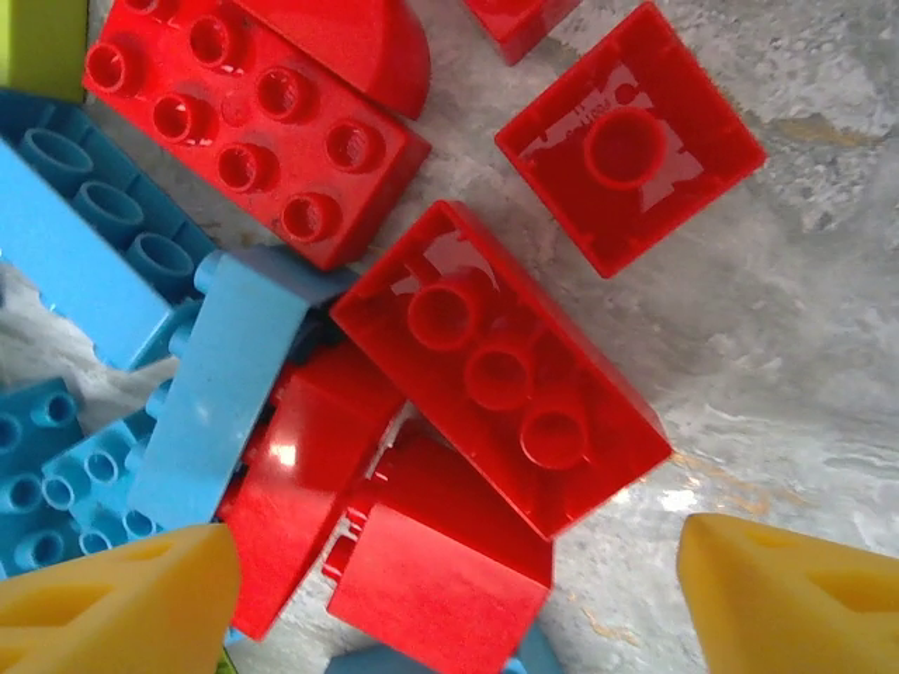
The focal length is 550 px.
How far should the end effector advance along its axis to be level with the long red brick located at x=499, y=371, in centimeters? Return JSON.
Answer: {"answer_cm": 2.4}
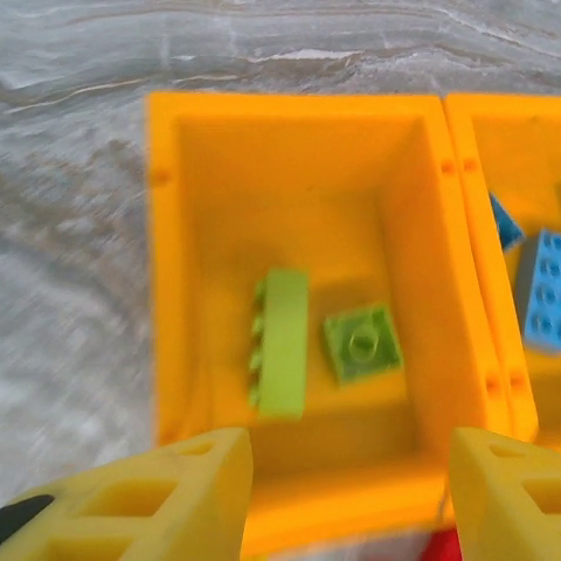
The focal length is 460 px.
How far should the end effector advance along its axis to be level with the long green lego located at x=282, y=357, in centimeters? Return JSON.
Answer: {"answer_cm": 9.5}
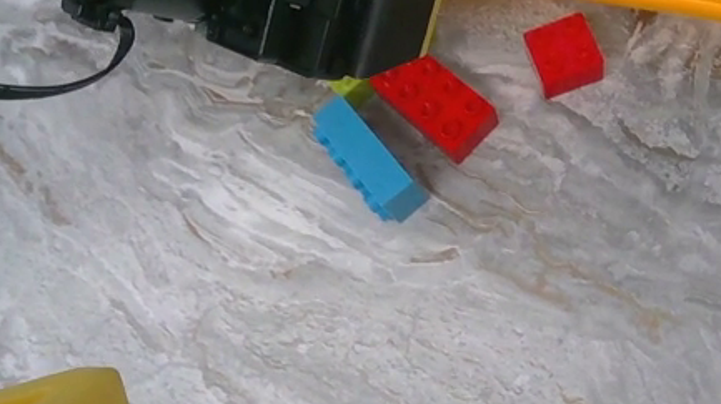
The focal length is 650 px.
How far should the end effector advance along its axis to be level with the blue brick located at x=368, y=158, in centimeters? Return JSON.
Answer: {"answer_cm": 21.1}
